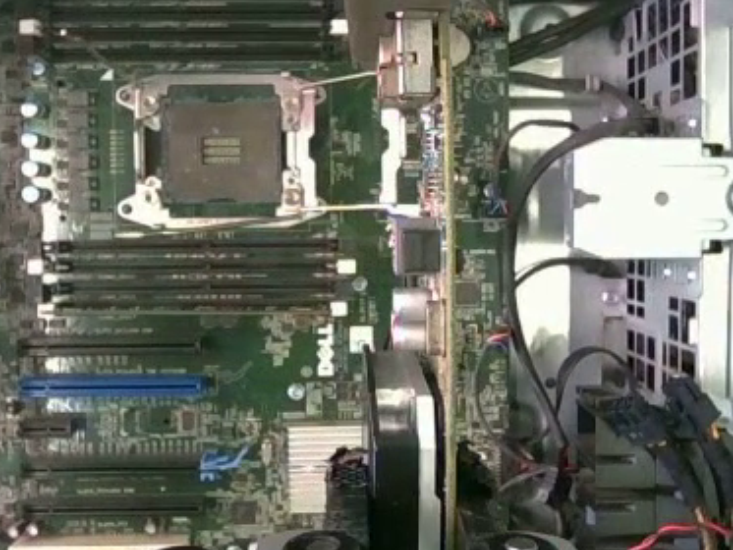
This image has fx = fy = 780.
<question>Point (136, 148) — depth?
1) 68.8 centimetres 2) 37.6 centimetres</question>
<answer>2</answer>
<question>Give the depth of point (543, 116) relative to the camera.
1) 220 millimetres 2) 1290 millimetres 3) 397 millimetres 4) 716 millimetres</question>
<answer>3</answer>
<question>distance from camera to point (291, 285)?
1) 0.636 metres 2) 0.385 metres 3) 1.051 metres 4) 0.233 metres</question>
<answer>2</answer>
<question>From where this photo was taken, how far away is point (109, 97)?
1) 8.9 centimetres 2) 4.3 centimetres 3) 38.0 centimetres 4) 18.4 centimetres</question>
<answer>3</answer>
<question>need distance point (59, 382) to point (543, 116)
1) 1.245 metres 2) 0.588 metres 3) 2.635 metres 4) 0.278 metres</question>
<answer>4</answer>
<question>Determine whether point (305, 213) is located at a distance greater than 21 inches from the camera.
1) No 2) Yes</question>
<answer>1</answer>
